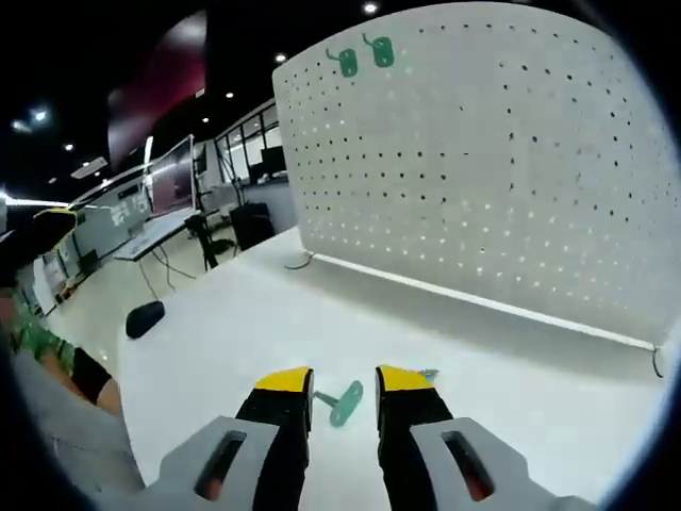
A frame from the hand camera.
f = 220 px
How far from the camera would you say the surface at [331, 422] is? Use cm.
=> I'd estimate 15.1 cm.
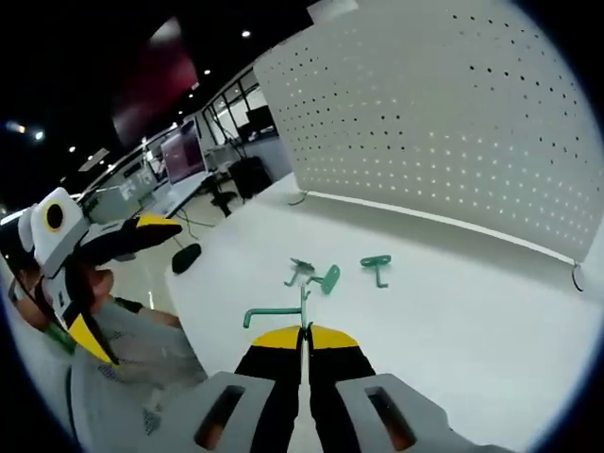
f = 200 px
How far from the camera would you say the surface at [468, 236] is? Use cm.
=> I'd estimate 24.7 cm.
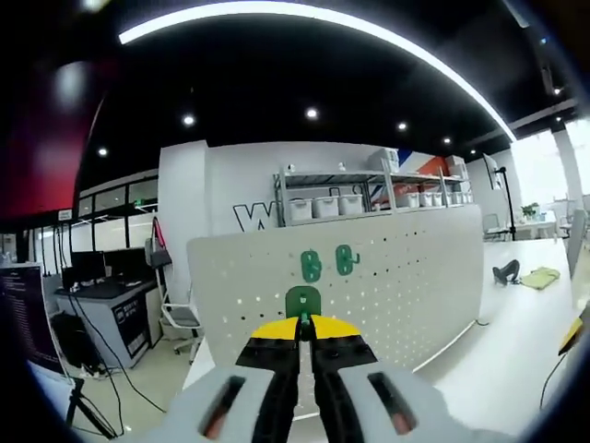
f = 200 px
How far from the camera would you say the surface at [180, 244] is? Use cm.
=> I'd estimate 208.8 cm.
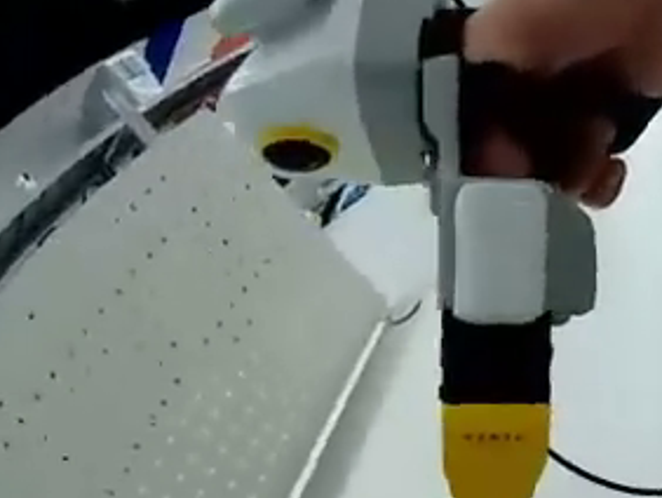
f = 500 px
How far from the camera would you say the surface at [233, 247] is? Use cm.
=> I'd estimate 55.8 cm.
